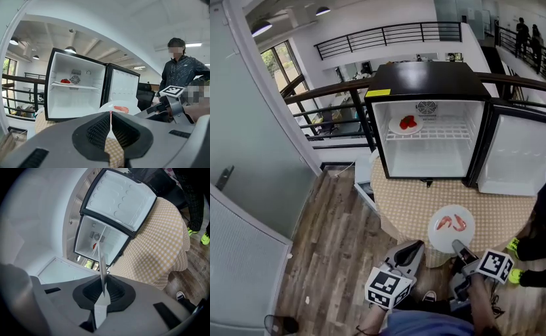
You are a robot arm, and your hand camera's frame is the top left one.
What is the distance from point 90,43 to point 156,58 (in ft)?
14.04

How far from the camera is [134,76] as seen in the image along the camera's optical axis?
0.63m

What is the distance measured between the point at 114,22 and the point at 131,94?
2.02 metres

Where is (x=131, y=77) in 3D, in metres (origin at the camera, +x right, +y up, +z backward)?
(0.267, 0.068, -0.615)

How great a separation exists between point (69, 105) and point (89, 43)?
4.17 metres

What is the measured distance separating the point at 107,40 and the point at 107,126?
181.7 centimetres

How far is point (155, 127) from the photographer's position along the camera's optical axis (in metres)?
0.05

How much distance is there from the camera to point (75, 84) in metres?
0.60

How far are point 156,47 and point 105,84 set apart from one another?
4.34 metres

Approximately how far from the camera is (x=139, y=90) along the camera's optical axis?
59.86 inches

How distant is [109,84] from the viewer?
502 mm

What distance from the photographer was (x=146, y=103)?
1.26m

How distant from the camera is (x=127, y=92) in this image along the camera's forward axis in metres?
0.61

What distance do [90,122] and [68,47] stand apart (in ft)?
10.12

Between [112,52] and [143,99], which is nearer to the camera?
[143,99]

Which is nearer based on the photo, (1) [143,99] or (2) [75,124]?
(2) [75,124]

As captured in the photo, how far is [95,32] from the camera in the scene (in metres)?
1.20

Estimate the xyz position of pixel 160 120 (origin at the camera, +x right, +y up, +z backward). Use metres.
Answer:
(0.146, -0.102, -0.129)

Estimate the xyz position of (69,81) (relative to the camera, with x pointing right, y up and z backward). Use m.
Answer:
(-0.329, 0.025, -0.570)

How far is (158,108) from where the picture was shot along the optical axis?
0.14 meters

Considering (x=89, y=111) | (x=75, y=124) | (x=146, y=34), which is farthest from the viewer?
(x=146, y=34)

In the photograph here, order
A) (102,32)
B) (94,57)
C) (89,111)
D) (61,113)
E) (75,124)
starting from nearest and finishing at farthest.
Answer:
(75,124) < (61,113) < (89,111) < (102,32) < (94,57)

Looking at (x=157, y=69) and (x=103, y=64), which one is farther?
(x=157, y=69)
